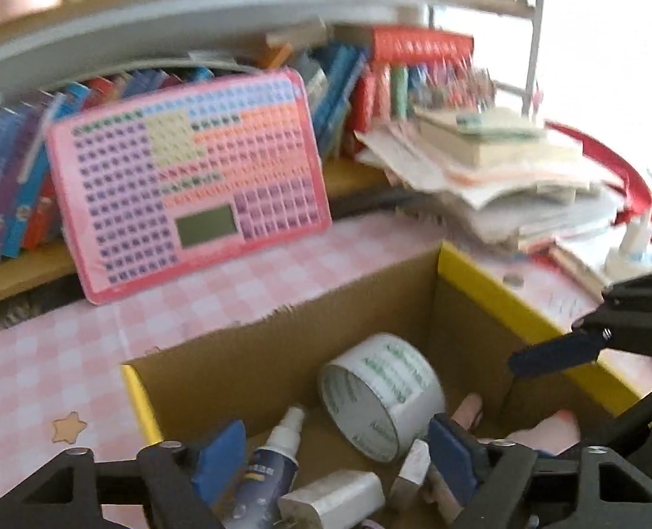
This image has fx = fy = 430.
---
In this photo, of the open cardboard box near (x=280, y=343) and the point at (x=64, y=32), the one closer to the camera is the open cardboard box near (x=280, y=343).
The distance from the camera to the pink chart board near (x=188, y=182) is 47.5 cm.
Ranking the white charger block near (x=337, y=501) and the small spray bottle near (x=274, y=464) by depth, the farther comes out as the small spray bottle.
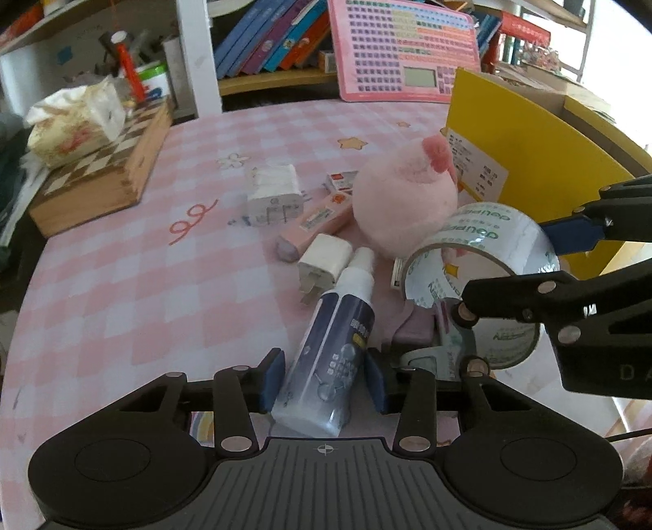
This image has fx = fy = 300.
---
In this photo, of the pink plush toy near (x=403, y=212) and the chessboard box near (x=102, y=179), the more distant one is the chessboard box.
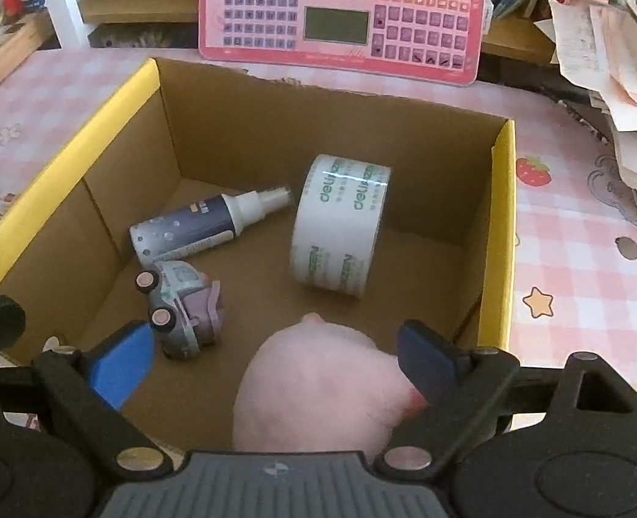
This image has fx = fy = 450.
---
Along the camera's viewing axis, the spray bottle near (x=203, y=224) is 30.0 cm out.
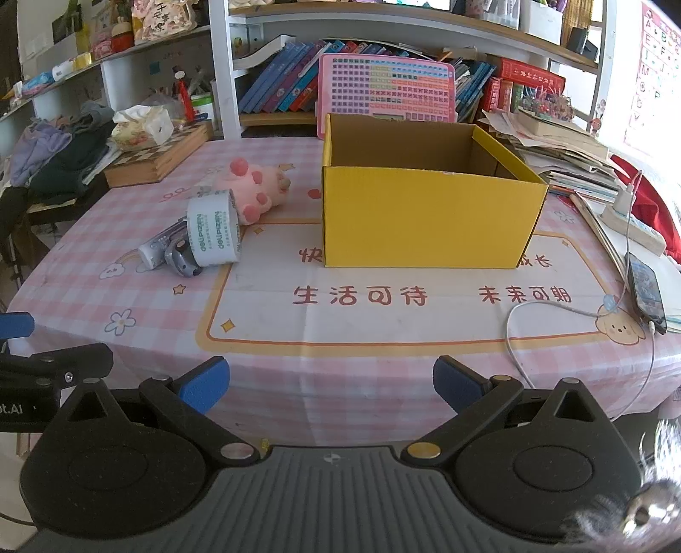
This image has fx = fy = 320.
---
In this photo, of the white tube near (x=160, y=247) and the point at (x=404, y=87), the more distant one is the point at (x=404, y=87).
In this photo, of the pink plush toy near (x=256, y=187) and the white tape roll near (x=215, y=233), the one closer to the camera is the white tape roll.
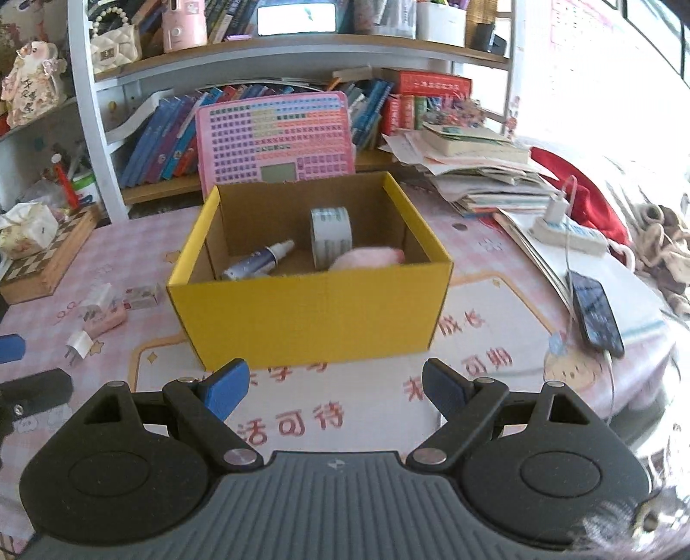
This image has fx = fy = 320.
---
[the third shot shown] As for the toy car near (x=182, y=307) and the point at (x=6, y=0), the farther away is the point at (x=6, y=0).
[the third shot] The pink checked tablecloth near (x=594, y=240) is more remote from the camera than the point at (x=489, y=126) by 9.5 cm.
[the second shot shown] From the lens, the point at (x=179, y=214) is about 25.7 cm away.
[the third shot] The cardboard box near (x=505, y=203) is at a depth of 20.5 cm.
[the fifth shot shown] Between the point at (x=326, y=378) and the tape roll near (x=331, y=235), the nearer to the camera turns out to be the point at (x=326, y=378).
